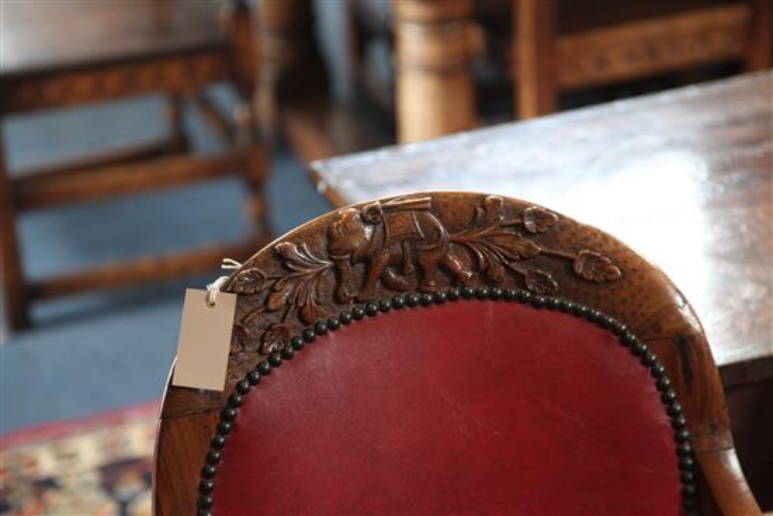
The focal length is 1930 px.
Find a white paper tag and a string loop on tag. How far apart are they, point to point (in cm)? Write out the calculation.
White paper tag: at (204, 340), depth ≈ 152.5 cm
String loop on tag: at (219, 283), depth ≈ 153.3 cm
Offset across the image ≈ 4.7 cm
Depth offset = 153.3 − 152.5 = 0.8 cm
Total distance = √(offset across the image² + depth offset²) = √(4.7² + 0.8²) = 4.8 cm
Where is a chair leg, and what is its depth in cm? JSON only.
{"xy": [253, 163], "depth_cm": 387.0}
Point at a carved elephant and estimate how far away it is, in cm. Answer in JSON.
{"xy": [391, 248], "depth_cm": 158.0}
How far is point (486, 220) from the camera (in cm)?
159.9
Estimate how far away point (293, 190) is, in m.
4.43
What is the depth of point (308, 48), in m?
4.84
